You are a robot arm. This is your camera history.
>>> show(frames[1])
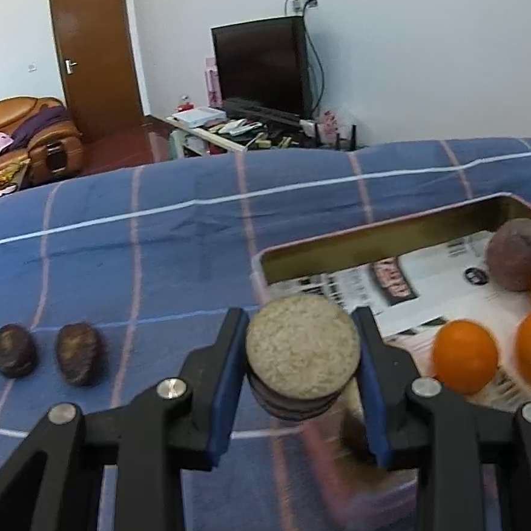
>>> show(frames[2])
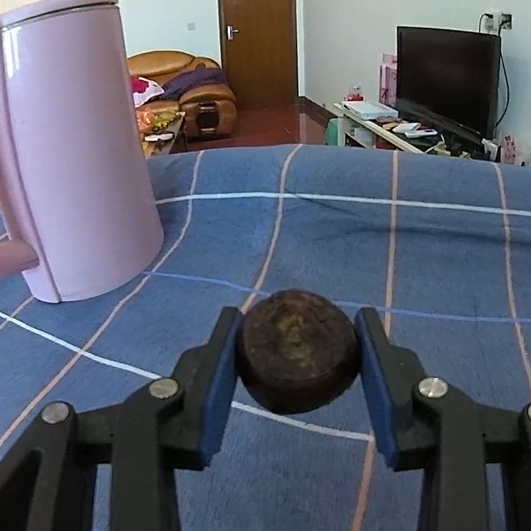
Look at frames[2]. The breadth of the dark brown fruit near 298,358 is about 3.6 centimeters.
